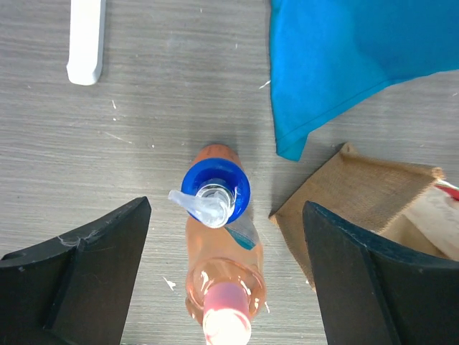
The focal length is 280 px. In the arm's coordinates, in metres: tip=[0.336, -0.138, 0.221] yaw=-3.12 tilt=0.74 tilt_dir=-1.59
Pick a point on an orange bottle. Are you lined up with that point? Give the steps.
Orange bottle: pixel (225, 283)
Where the gripper would land if lowered straight down: (223, 190)
Error right in the picture ≈ 0.002 m
Error up in the picture ≈ -0.062 m
Picture right, in the arm's axes = (cos(yaw), sin(yaw)) = (cos(-3.12), sin(-3.12)) = (-1.000, -0.022)
Picture up, in the arm's axes = (-sin(yaw), cos(yaw)) = (0.022, -1.000)
Move = error right · picture right + error up · picture up = 0.002 · (-1.000, -0.022) + (-0.062) · (0.022, -1.000) = (-0.003, 0.062) m
Target = tip + move = (0.336, -0.138) + (-0.003, 0.062) = (0.333, -0.076) m
Length of the move = √((-0.003)² + 0.062²) = 0.062 m
Lined up (within 0.02 m)? 0.062 ≥ 0.02, so no
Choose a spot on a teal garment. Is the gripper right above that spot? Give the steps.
Teal garment: pixel (338, 50)
Where the gripper would land if lowered straight down: (223, 190)
Error right in the picture ≈ 0.137 m
Error up in the picture ≈ 0.135 m
Picture right, in the arm's axes = (cos(yaw), sin(yaw)) = (cos(-3.12), sin(-3.12)) = (-1.000, -0.022)
Picture up, in the arm's axes = (-sin(yaw), cos(yaw)) = (0.022, -1.000)
Move = error right · picture right + error up · picture up = 0.137 · (-1.000, -0.022) + 0.135 · (0.022, -1.000) = (-0.134, -0.138) m
Target = tip + move = (0.336, -0.138) + (-0.134, -0.138) = (0.202, -0.276) m
Length of the move = √((-0.134)² + (-0.138)²) = 0.192 m
Lined up (within 0.02 m)? 0.192 ≥ 0.02, so no
